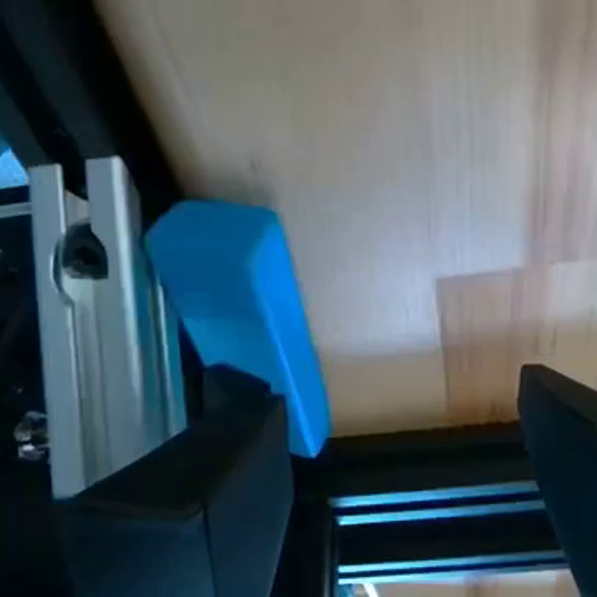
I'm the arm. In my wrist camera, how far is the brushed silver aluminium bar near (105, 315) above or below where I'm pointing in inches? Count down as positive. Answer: -0.7
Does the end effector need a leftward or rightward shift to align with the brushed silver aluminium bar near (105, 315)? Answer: left
